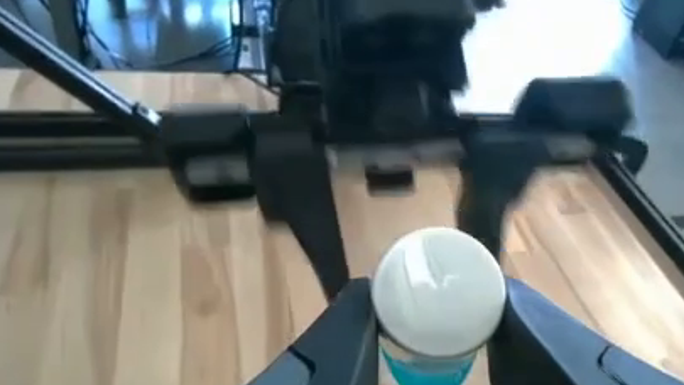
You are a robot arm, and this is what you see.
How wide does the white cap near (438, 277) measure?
0.023 m.
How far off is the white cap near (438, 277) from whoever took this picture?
0.093 m.
